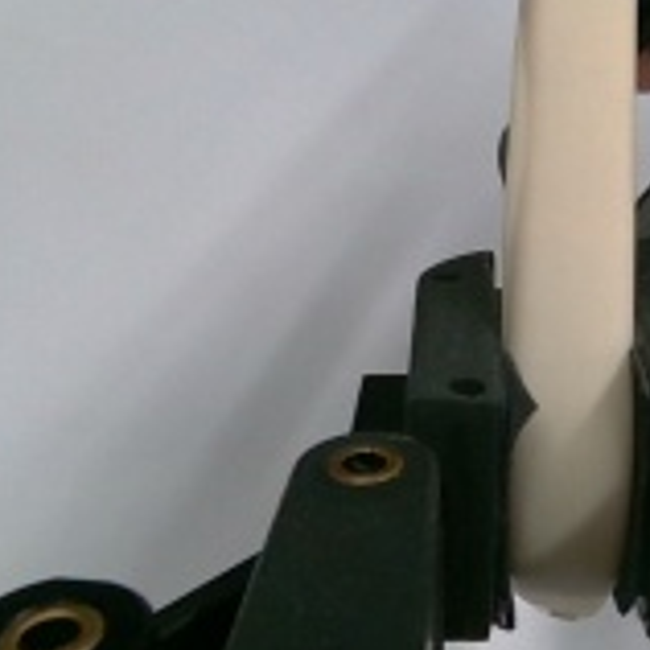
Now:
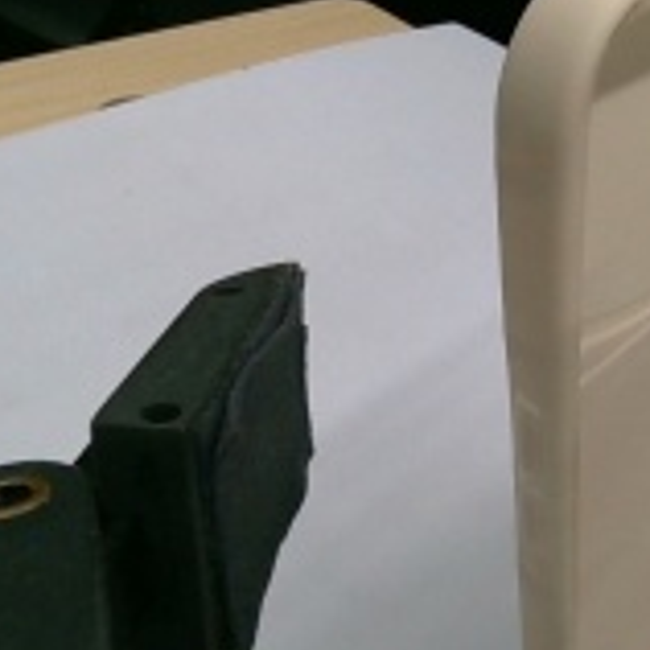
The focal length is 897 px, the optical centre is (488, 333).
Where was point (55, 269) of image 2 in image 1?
out of view
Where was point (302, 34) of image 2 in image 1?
out of view
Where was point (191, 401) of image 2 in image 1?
on the gripper
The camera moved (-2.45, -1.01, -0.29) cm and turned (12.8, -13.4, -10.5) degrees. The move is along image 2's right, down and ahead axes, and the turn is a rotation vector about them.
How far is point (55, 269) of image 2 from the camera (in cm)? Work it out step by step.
In image 1: out of view, so can't triangulate
Estimated depth ≈ 35.3 cm
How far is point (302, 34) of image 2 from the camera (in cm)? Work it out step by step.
In image 1: out of view, so can't triangulate
Estimated depth ≈ 60.5 cm
